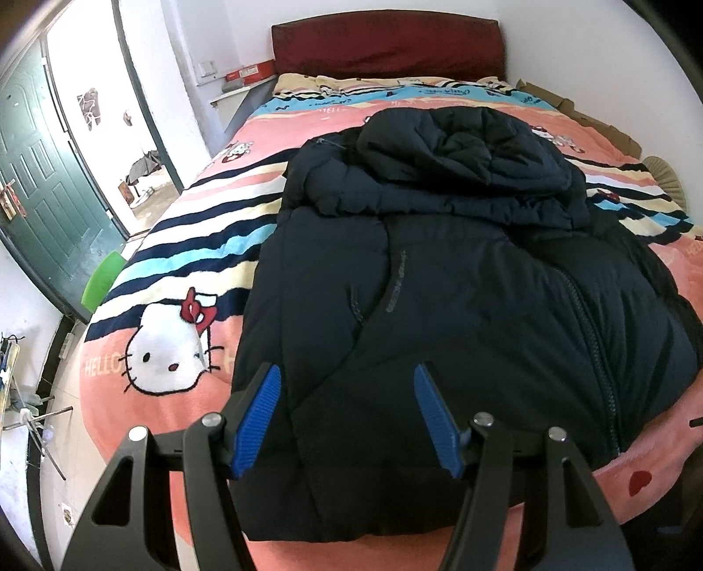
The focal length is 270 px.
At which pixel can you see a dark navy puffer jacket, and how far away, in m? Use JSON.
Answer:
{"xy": [462, 308], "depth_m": 0.174}

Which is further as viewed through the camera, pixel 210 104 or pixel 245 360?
pixel 210 104

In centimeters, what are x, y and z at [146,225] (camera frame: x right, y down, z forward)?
(-158.7, -56.2, 163.7)

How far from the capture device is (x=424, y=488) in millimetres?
107

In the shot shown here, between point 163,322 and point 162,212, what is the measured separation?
2.039m

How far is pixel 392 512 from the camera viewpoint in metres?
0.103

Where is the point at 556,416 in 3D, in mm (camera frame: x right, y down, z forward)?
(121, 69, 110)

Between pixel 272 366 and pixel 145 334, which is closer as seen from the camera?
pixel 272 366

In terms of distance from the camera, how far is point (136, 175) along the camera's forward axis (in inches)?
67.66

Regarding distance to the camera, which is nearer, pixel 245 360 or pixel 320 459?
pixel 320 459

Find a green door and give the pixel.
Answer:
[40, 185]

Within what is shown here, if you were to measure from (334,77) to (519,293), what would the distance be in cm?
171.7

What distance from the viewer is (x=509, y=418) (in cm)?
11.6

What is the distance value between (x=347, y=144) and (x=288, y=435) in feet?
1.105

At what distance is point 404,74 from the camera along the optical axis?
1.203 metres

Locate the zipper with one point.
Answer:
(589, 330)

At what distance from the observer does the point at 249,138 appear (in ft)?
2.412

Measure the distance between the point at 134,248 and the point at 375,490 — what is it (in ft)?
6.874

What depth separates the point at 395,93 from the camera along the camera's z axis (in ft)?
3.138

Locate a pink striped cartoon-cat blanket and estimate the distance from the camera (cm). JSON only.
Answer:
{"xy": [176, 352], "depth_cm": 24.9}

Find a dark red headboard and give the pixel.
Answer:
[387,44]

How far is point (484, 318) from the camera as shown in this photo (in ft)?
0.539
